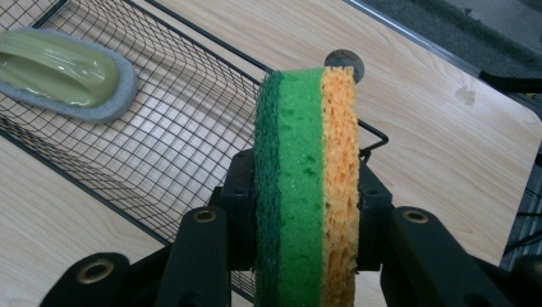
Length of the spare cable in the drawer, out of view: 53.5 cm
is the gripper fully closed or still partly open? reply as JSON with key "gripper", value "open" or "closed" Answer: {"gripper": "open"}
how far away is the point at [386, 205] from the scrubber @ [65, 70]
Report lengths in cm. No need to be exact. Just the number. Answer: 29
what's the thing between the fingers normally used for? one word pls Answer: Cleaning
What's the depth to the point at [192, 68]? Report lengths in cm. No need to be exact. Just the number. Answer: 31
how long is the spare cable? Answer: 53.5 cm
Between the point at [73, 72] and the point at [386, 205], which is nearer the lens? Answer: point at [386, 205]
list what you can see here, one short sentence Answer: A layered green and orange sponge in a black gripper, a wire mesh basket, a scrubber with a pale green handle, and a light wood-look tabletop.
